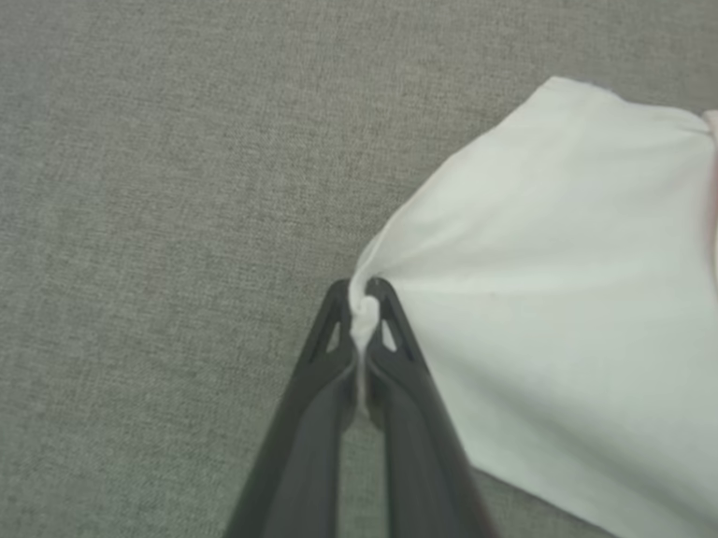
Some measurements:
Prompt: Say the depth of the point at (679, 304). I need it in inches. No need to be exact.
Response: 5 in from the camera.

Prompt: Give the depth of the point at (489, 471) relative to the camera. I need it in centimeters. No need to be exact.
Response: The depth is 12 cm.

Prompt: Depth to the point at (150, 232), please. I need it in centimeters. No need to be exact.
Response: Depth: 15 cm.

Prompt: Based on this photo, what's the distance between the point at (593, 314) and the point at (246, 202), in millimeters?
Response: Approximately 109 mm.

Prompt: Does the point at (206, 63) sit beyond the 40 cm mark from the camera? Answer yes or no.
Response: no

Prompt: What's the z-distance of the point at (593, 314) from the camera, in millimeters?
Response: Looks like 128 mm.

